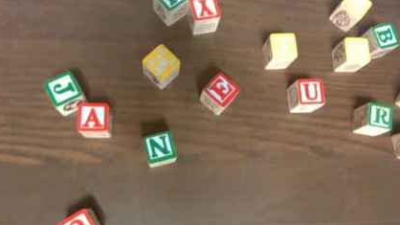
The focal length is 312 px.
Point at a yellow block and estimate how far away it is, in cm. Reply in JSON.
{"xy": [161, 63], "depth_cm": 33.1}
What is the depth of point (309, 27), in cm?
39.2
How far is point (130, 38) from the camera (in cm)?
36.4
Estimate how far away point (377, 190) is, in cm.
37.0
